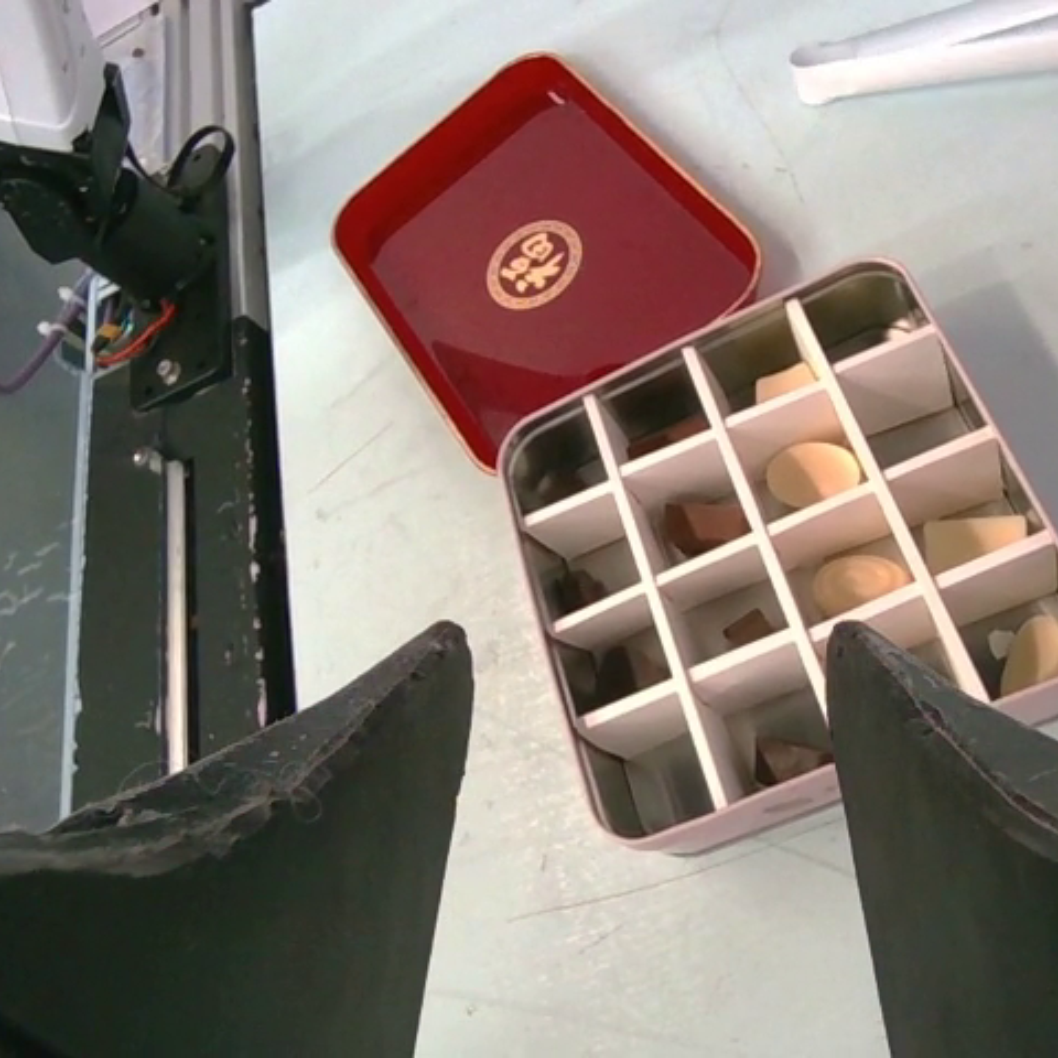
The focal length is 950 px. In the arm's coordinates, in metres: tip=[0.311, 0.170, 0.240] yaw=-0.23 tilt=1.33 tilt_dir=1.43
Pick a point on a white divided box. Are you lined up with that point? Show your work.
White divided box: at (677, 699)
Where the gripper would land if lowered straight down: (865, 827)
Offset right in the picture ≈ -0.057 m
Offset up in the picture ≈ 0.042 m
Picture right, in the arm's axes = (cos(yaw), sin(yaw)) = (cos(-0.23), sin(-0.23)) = (0.974, -0.228)
Picture up, in the arm's axes = (-sin(yaw), cos(yaw)) = (0.228, 0.974)
Move = offset right × picture right + offset up × picture up = -0.057 × (0.974, -0.228) + 0.042 × (0.228, 0.974) = (-0.046, 0.054) m
Target = tip + move = (0.311, 0.170) + (-0.046, 0.054) = (0.265, 0.224) m
Length of the move = √((-0.046)² + 0.054²) = 0.071 m
Lined up (within 0.02 m)? 0.071 ≥ 0.02, so no
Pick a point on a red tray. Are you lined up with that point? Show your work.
Red tray: at (541, 252)
Where the gripper would land if lowered straight down: (865, 827)
Offset right in the picture ≈ -0.142 m
Offset up in the picture ≈ 0.301 m
Picture right, in the arm's axes = (cos(yaw), sin(yaw)) = (cos(-0.23), sin(-0.23)) = (0.974, -0.228)
Picture up, in the arm's axes = (-sin(yaw), cos(yaw)) = (0.228, 0.974)
Move = offset right × picture right + offset up × picture up = -0.142 × (0.974, -0.228) + 0.301 × (0.228, 0.974) = (-0.070, 0.326) m
Target = tip + move = (0.311, 0.170) + (-0.070, 0.326) = (0.241, 0.496) m
Length of the move = √((-0.070)² + 0.326²) = 0.333 m
Lined up (within 0.02 m)? 0.333 ≥ 0.02, so no
